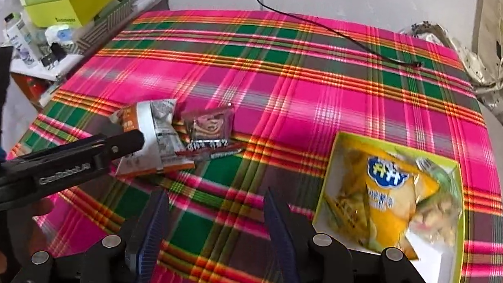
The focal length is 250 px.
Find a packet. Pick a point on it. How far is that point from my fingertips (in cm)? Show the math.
Where the fingertips would meet: pixel (216, 196), depth ~ 12.9 cm
Packet: pixel (151, 117), depth ~ 26.1 cm
Ahead = object depth - fingertip depth = 26.1 - 12.9 = 13.2 cm
Right of the fingertips ~ -6.9 cm
Down from the fingertips ~ -4.7 cm
Straight-line distance = sqrt(ahead**2 + right**2 + down**2) = sqrt(13.2**2 + (-6.9)**2 + (-4.7)**2) = 15.6 cm
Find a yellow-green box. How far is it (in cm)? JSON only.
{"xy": [74, 10], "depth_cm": 48.3}
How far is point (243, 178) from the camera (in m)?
0.25
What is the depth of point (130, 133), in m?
0.20
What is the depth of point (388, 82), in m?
0.30
